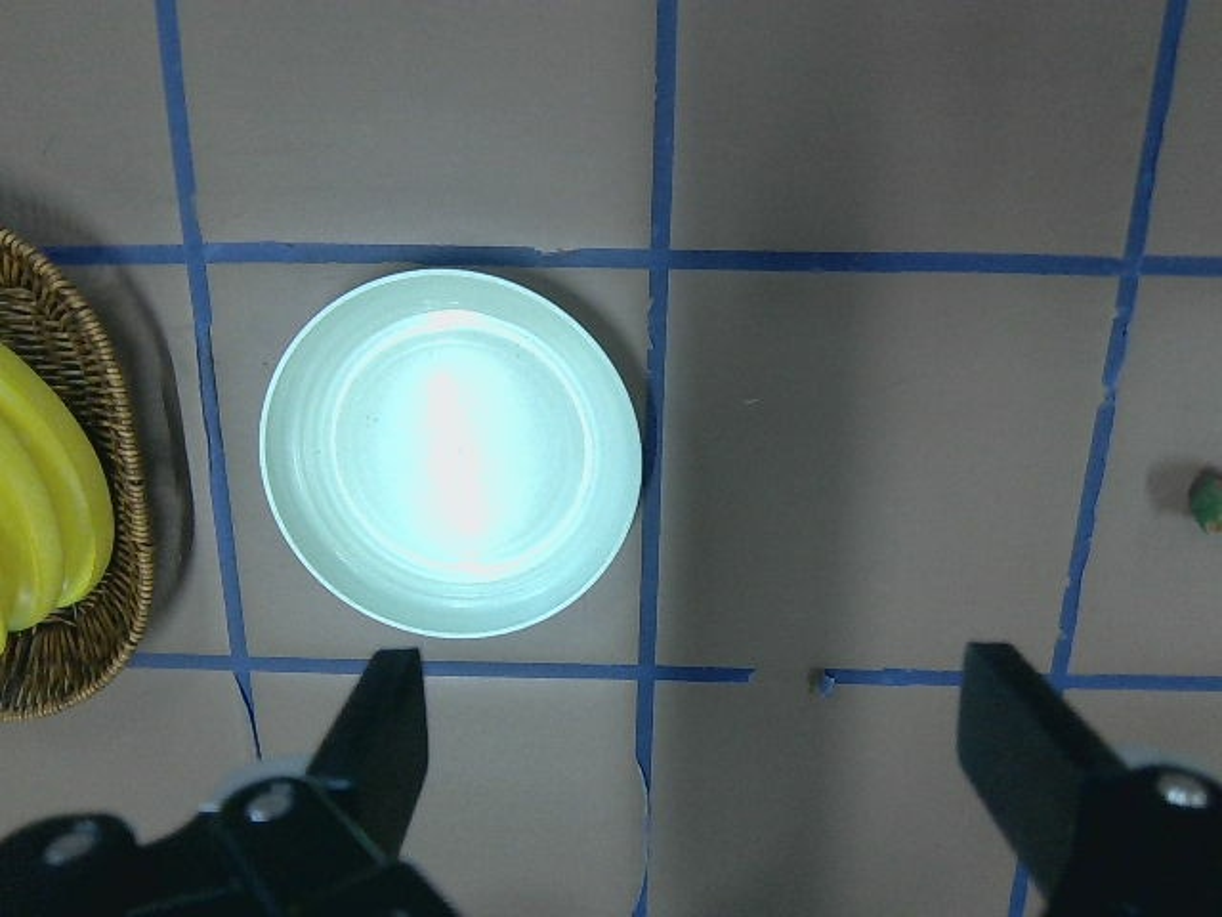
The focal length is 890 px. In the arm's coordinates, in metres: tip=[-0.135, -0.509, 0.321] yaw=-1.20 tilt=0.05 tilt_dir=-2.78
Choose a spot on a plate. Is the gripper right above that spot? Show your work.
Plate: at (453, 449)
Spot straight below the gripper: (661, 373)
Error right in the image ≈ -0.111 m
Error up in the image ≈ -0.038 m
Image right, in the arm's axes = (cos(yaw), sin(yaw)) = (cos(-1.20), sin(-1.20)) = (0.362, -0.932)
Image up, in the arm's axes = (-sin(yaw), cos(yaw)) = (0.932, 0.362)
Move = error right × image right + error up × image up = -0.111 × (0.362, -0.932) + (-0.038) × (0.932, 0.362) = (-0.076, 0.090) m
Target = tip + move = (-0.135, -0.509) + (-0.076, 0.090) = (-0.211, -0.419) m
Distance to move = √((-0.076)² + 0.090²) = 0.118 m
Lined up (within 0.02 m)? 0.118 ≥ 0.02, so no
